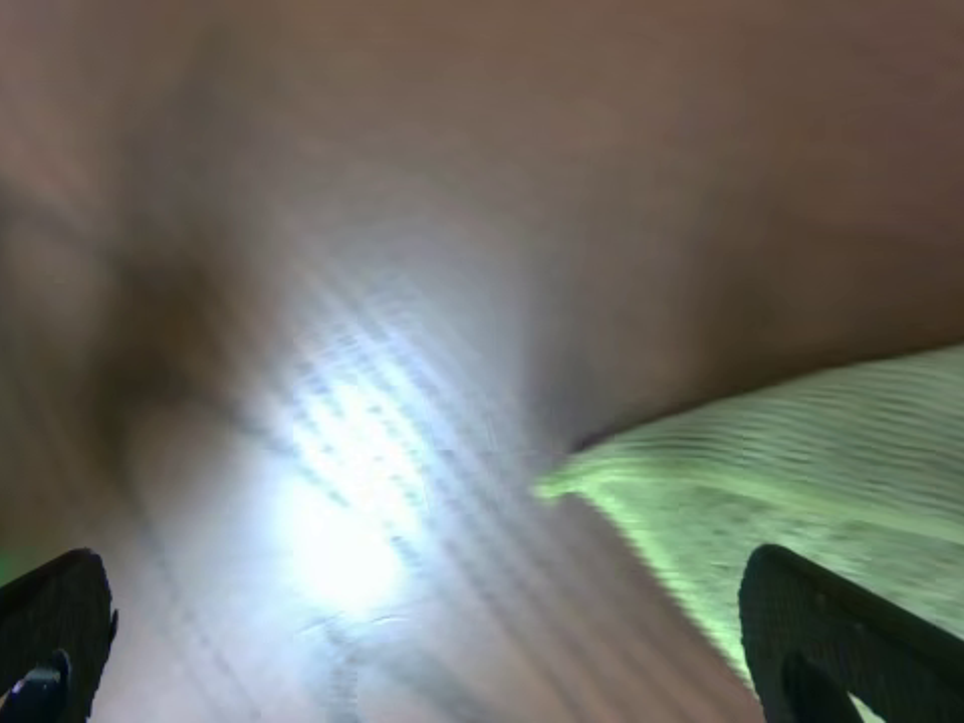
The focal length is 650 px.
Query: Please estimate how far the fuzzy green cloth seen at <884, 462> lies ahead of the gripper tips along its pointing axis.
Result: 4.4 centimeters
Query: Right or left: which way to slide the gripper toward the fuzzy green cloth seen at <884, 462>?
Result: Right
